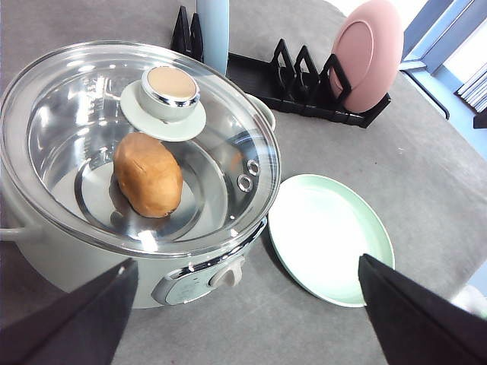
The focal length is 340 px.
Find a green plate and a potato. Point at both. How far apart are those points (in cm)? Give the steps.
Green plate: at (323, 226), depth ≈ 52.3 cm
Potato: at (146, 169), depth ≈ 33.2 cm
Difference in the image plane ≈ 22.4 cm
Depth difference = 52.3 − 33.2 = 19.1 cm
Total distance = √(difference in the image plane² + depth difference²) = √(22.4² + 19.1²) = 29.4 cm
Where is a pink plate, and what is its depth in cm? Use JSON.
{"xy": [367, 46], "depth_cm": 59.8}
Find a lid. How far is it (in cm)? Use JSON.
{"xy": [65, 123], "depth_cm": 33.9}
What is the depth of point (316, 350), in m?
0.403
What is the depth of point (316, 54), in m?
0.841
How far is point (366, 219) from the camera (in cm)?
55.8
